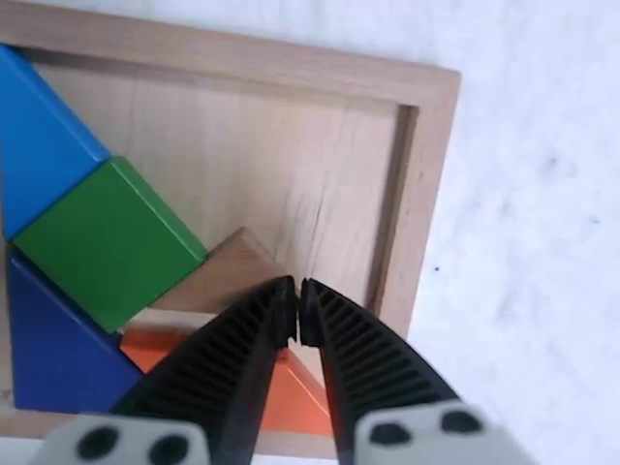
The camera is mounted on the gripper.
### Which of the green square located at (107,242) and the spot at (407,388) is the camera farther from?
the green square located at (107,242)

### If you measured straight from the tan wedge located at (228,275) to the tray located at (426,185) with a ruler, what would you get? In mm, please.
~60 millimeters

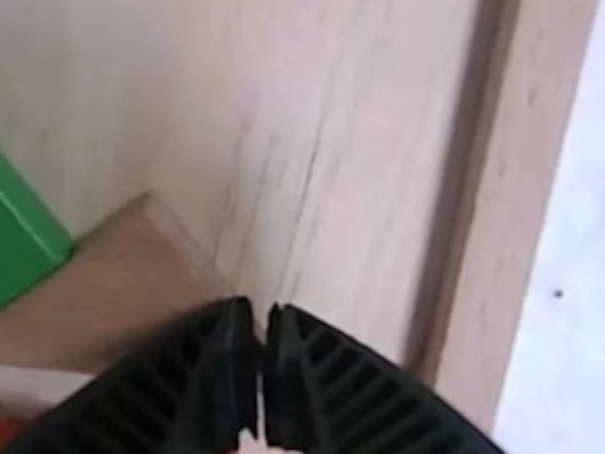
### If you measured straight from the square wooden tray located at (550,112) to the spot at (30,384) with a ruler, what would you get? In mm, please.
~77 millimeters

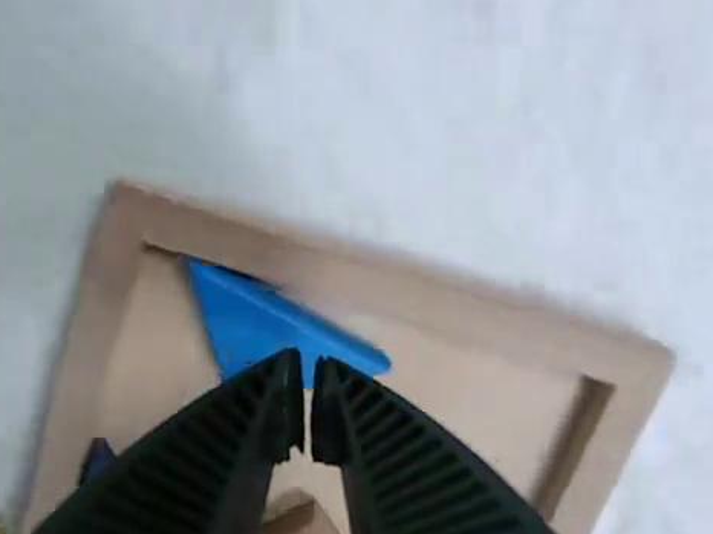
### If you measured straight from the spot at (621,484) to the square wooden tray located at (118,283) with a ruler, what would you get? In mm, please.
~120 millimeters

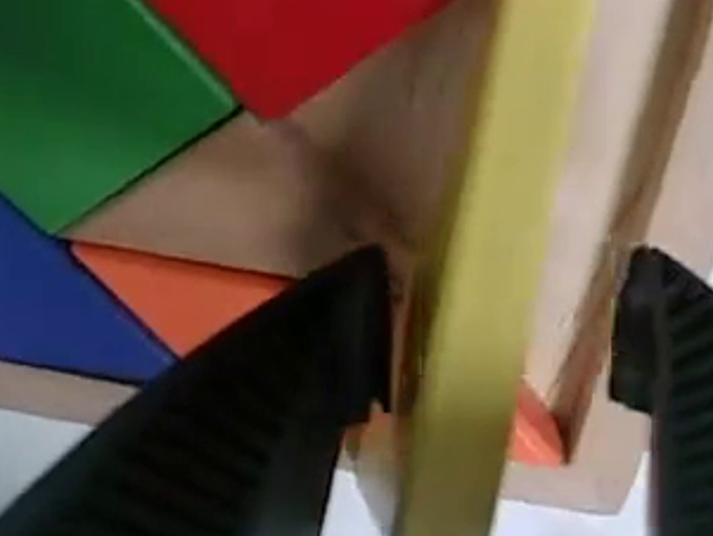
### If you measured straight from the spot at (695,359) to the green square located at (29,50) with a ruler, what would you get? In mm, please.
~81 millimeters

